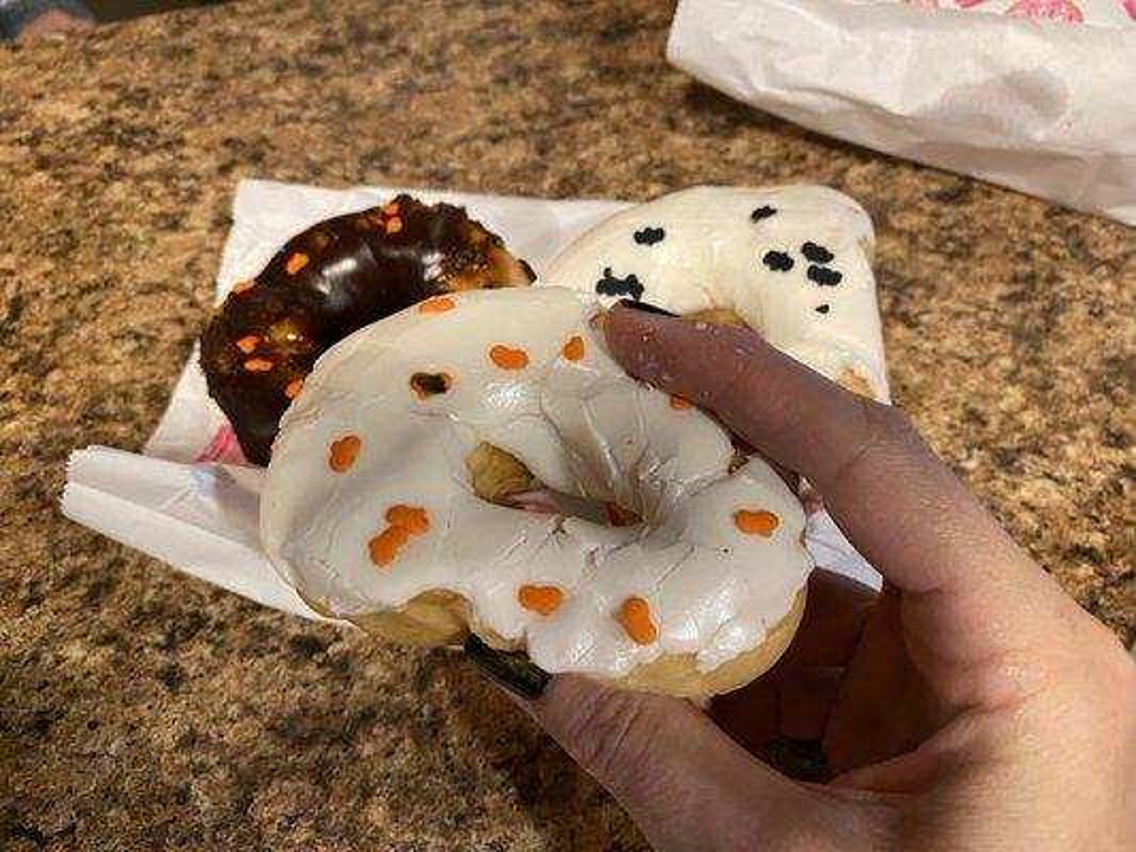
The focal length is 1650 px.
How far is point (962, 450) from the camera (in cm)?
37.2
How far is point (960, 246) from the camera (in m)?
0.421
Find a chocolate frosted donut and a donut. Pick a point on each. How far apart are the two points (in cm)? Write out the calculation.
Chocolate frosted donut: at (337, 301), depth: about 35.7 cm
Donut: at (469, 480), depth: about 27.9 cm
Offset across the image: about 4.9 cm
Depth offset = 35.7 - 27.9 = 7.8 cm
Straight-line distance = sqrt(offset across the image^2 + depth offset^2) = sqrt(4.9^2 + 7.8^2) = 9.2 cm
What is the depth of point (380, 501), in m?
0.270
